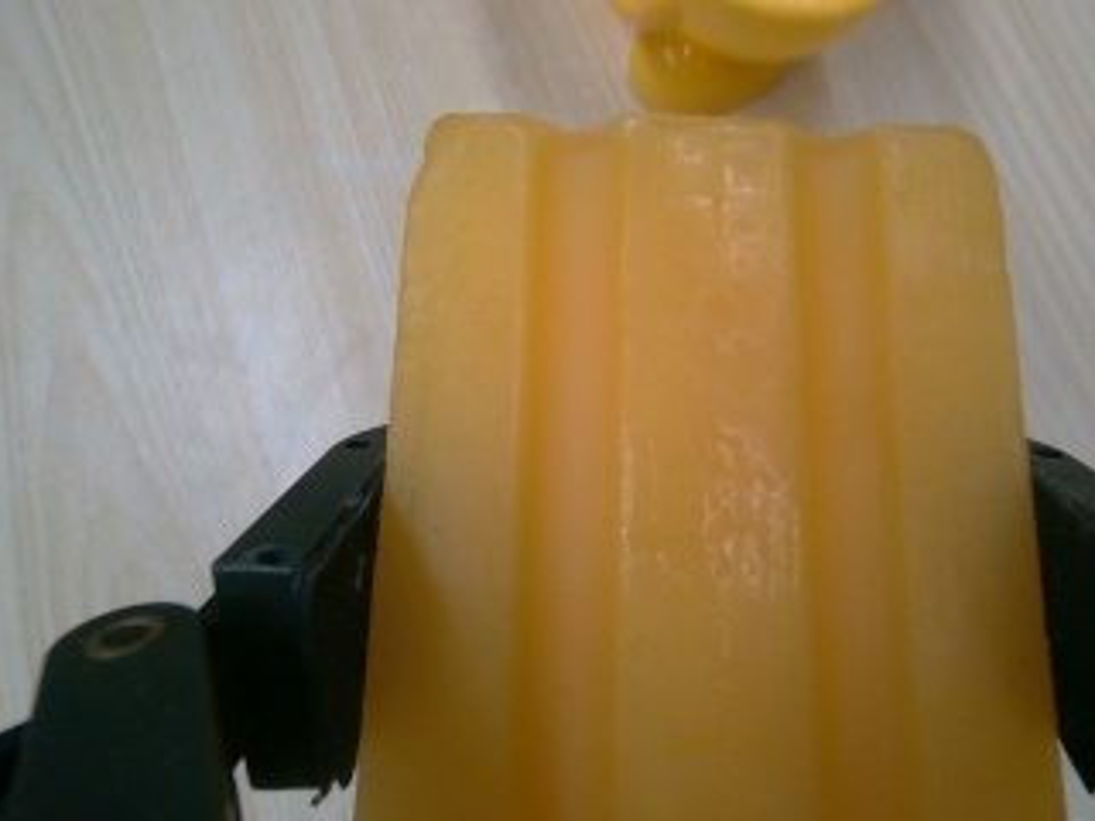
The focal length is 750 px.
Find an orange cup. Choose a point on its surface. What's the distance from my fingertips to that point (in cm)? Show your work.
Where the fingertips would meet: pixel (673, 453), depth ≈ 11.2 cm
Orange cup: pixel (713, 497), depth ≈ 7.5 cm
Forward = object depth - fingertip depth = 7.5 - 11.2 = -3.7 cm
Right of the fingertips ≈ 0.1 cm
Down from the fingertips ≈ 0.2 cm
Distance = √(forward² + right² + down²) = √((-3.7)² + 0.1² + 0.2²) = 3.7 cm
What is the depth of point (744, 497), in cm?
7.5
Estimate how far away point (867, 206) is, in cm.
8.4
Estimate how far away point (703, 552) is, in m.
0.074
